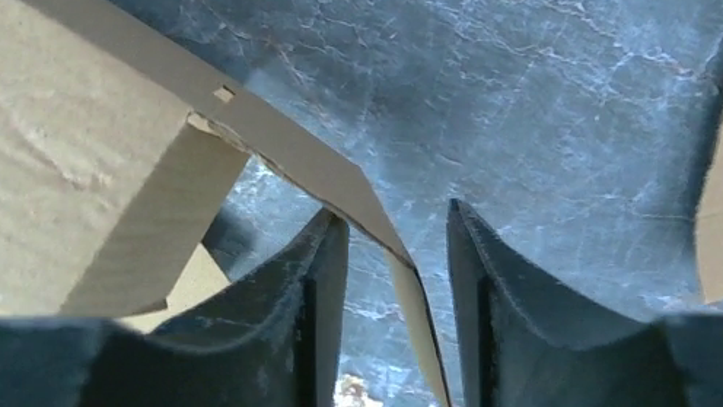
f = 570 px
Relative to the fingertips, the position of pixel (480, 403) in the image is lower.
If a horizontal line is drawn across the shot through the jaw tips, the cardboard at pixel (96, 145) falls above it.
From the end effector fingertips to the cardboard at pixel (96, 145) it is 73 mm.
